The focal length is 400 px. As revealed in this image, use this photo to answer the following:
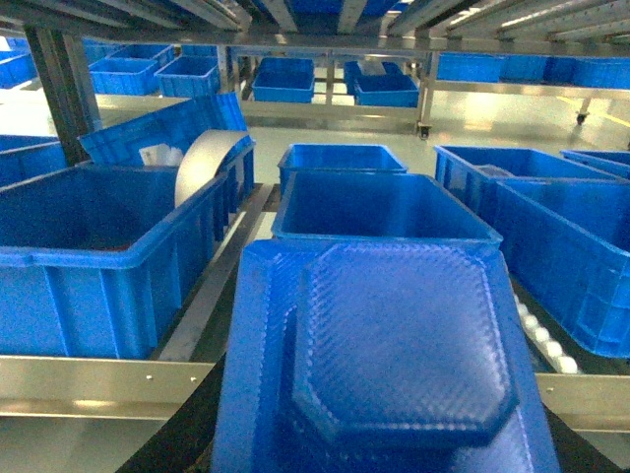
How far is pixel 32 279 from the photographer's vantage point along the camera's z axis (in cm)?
44.5

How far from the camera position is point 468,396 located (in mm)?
68

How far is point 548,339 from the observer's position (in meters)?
0.61

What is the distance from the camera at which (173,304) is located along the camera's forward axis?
0.60m

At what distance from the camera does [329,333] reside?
0.07 meters

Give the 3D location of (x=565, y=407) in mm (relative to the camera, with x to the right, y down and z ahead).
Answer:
(320, 214, 524)

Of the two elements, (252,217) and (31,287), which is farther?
(252,217)

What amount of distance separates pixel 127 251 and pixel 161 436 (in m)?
0.42

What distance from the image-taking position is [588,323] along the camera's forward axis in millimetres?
573

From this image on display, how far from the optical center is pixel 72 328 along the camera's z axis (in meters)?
0.48

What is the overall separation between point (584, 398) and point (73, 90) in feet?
4.17

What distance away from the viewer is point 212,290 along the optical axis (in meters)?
0.66

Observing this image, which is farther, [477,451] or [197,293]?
[197,293]

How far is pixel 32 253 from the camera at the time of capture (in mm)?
427

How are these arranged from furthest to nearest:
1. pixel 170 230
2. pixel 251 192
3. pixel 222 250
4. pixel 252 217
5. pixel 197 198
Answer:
1. pixel 251 192
2. pixel 252 217
3. pixel 222 250
4. pixel 197 198
5. pixel 170 230

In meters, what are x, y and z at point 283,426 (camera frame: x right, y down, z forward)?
(-0.007, 0.032, 0.070)

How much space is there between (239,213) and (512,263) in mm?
695

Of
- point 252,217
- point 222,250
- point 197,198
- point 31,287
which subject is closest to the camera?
point 31,287

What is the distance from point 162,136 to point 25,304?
0.54 meters

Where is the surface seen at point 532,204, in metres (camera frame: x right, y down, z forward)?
(0.378, -0.075, 0.720)

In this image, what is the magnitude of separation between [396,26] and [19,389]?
103.0 cm

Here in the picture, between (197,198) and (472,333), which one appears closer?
(472,333)

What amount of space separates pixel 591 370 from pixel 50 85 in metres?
1.29
